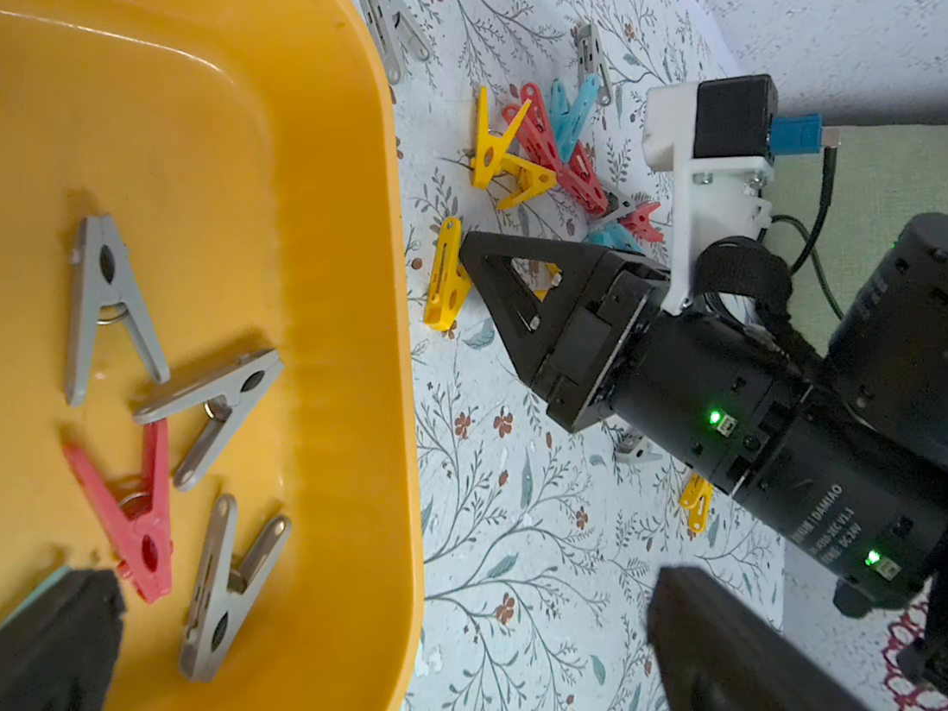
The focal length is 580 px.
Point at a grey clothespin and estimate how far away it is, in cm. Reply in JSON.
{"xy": [104, 278], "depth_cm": 18.7}
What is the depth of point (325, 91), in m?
0.216
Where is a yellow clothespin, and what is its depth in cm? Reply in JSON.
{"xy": [449, 281], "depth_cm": 29.5}
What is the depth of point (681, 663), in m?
0.086
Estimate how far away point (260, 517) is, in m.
0.224
